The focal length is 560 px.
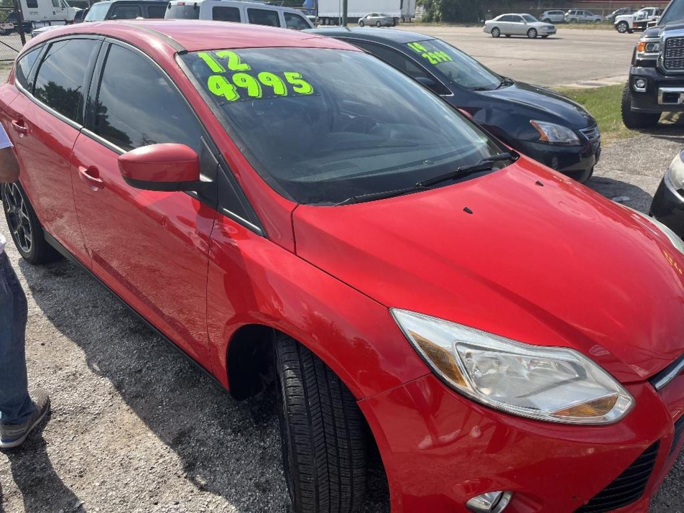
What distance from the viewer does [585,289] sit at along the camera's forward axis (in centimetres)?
170

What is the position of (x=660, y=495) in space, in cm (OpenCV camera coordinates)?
(120, 90, 212)

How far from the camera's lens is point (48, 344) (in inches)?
120

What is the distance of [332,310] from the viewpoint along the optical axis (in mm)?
1623

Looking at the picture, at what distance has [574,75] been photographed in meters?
15.1

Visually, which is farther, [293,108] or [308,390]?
[293,108]

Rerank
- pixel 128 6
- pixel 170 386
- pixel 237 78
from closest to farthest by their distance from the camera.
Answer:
1. pixel 237 78
2. pixel 170 386
3. pixel 128 6

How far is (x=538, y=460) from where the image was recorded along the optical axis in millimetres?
1443

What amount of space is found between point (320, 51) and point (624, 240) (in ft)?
5.42

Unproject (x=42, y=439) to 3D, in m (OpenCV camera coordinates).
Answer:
(-1.28, 0.78, 2.39)

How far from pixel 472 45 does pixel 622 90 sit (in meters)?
15.9

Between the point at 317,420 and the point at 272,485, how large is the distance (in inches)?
24.0

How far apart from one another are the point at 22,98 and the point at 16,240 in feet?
3.55

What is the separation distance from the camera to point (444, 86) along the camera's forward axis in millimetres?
5637

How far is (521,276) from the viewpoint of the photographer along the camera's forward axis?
1.69 metres

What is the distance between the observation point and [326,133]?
7.52 feet

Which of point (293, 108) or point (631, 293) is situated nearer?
point (631, 293)

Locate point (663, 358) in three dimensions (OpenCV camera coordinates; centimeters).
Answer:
(92, 29, 161)

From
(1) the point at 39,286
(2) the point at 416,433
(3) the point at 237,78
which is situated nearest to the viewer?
(2) the point at 416,433

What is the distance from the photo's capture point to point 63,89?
3061 mm

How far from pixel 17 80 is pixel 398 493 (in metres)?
3.56

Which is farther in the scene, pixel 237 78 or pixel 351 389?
pixel 237 78

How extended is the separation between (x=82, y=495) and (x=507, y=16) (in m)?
38.9
